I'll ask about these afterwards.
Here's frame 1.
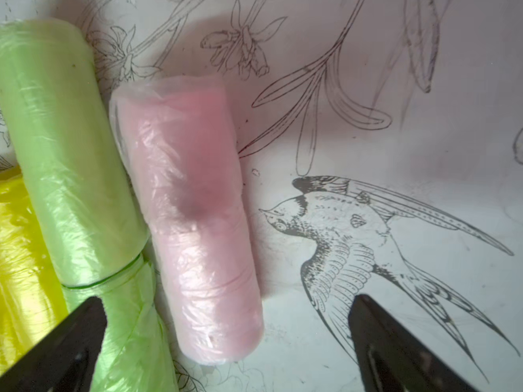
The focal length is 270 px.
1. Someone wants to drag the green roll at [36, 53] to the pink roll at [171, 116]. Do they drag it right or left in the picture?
Right.
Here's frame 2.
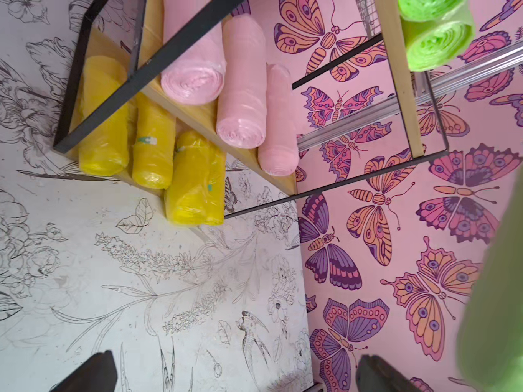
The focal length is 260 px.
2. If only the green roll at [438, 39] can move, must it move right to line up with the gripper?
Nope.
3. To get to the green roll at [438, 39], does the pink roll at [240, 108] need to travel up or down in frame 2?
Up.
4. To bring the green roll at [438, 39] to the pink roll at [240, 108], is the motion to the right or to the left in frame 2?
Left.
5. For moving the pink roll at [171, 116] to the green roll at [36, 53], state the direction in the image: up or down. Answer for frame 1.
Up.
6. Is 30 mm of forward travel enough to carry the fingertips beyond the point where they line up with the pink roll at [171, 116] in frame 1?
Nope.
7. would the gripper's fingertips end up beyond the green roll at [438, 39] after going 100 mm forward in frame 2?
Nope.
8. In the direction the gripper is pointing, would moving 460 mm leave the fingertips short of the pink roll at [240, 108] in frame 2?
Nope.
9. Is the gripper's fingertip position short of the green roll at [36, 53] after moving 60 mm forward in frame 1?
Yep.
